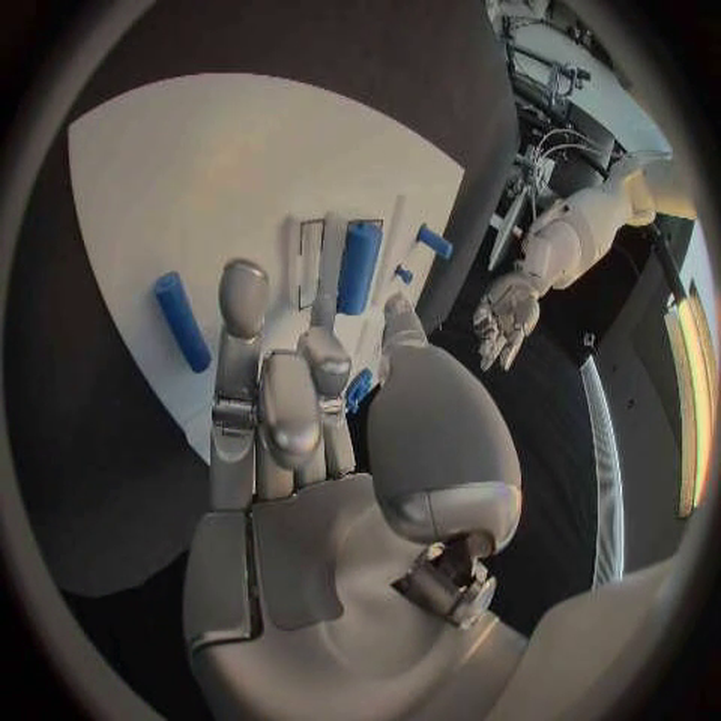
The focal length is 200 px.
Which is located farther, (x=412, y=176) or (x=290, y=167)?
(x=412, y=176)

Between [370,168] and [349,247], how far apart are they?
59 mm

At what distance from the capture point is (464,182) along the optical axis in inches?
10.04

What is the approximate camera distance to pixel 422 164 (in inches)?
6.67

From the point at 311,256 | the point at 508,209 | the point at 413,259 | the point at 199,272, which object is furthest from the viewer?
the point at 508,209

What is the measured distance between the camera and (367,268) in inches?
5.89

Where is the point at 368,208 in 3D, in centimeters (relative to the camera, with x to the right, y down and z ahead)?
(1.1, -10.6, 15.7)

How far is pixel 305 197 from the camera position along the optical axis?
4.53 inches

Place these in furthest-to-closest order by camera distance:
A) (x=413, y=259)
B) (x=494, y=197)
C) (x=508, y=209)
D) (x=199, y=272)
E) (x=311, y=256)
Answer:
(x=508, y=209) > (x=494, y=197) > (x=413, y=259) > (x=311, y=256) > (x=199, y=272)

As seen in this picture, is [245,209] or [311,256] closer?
[245,209]

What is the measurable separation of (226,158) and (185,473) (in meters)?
0.22

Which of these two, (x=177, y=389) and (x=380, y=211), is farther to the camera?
(x=380, y=211)

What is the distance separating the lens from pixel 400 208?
0.18 m

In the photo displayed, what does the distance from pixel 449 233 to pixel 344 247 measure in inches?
10.77

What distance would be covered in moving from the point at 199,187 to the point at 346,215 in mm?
108

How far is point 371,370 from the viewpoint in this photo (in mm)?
380

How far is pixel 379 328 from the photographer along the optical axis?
0.29 m

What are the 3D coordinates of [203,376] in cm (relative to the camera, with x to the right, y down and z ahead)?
(-11.4, 1.0, 12.6)

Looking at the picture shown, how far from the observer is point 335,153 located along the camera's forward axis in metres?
0.11

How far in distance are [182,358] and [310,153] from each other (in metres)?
0.14

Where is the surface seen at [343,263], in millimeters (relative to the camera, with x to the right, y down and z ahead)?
(-10, -60, 149)

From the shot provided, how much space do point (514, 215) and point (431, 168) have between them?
1436mm

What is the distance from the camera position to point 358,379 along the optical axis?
341 mm
